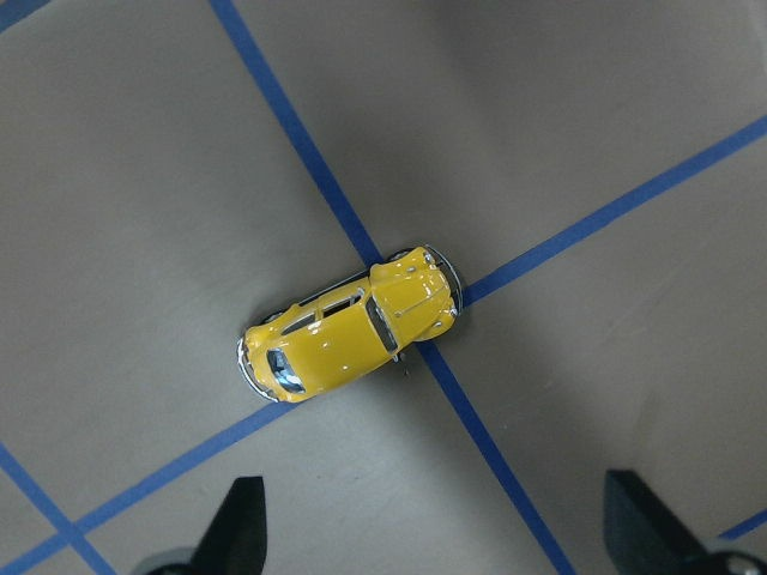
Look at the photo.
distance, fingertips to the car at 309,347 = 12.9 cm
